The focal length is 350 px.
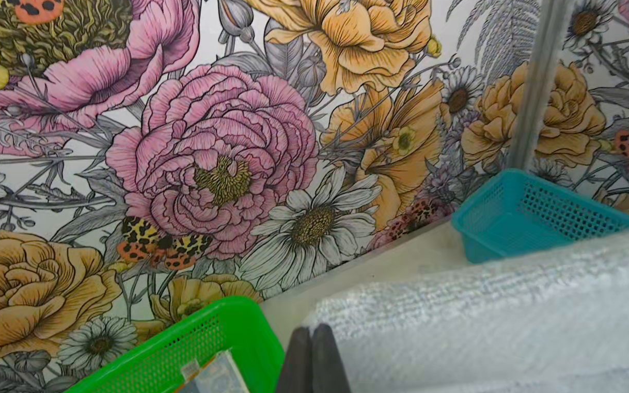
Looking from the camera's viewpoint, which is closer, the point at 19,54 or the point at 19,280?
the point at 19,54

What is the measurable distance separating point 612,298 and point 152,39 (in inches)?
20.12

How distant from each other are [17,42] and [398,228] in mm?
775

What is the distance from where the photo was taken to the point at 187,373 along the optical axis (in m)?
0.671

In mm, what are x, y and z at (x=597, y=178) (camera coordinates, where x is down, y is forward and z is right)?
(-41, 753, 611)

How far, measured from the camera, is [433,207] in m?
0.888

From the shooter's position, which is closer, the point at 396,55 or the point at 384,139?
the point at 396,55

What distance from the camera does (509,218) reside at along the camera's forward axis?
873mm

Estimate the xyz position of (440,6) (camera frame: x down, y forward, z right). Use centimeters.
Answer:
(-32.2, 59.4, 22.8)

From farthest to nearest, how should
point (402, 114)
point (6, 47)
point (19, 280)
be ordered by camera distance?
1. point (402, 114)
2. point (19, 280)
3. point (6, 47)

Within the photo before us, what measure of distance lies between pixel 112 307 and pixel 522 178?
90.4 cm

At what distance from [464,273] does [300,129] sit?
525 mm

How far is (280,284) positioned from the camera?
80.2cm

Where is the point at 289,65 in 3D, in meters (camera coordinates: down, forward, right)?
(-0.200, 0.544, -0.041)

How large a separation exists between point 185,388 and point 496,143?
827mm

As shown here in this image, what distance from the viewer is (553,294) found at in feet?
0.357

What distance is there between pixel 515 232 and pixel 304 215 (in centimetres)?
51.1

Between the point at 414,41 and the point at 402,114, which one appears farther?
the point at 402,114

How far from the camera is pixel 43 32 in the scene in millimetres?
397

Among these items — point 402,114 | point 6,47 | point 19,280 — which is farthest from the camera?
point 402,114

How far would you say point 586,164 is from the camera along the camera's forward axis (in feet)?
2.499

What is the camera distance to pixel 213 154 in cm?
57.4

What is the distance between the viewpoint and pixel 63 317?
621 mm
